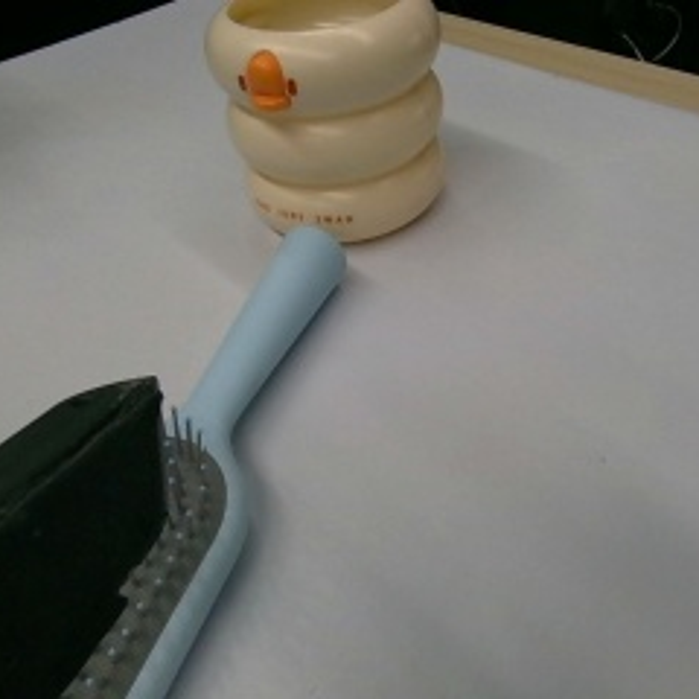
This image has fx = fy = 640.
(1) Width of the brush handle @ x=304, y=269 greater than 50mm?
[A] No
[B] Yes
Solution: A
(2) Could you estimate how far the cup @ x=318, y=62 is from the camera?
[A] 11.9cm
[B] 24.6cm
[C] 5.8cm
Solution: B
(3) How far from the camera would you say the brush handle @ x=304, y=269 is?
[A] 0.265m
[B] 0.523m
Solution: A
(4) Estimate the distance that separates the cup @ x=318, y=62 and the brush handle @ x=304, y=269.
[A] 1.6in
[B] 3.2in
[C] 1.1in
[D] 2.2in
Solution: B
